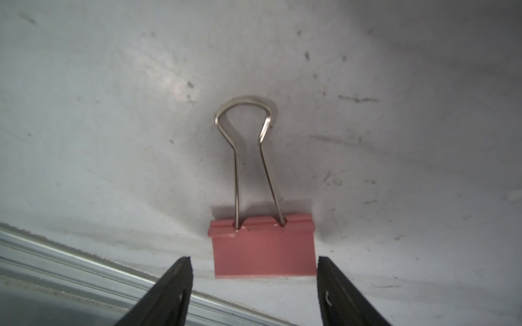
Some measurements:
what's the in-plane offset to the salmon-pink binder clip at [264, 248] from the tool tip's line Correction is 0.4cm right and 1.2cm up.
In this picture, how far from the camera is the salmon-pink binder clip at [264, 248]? Estimated at 9.1cm.
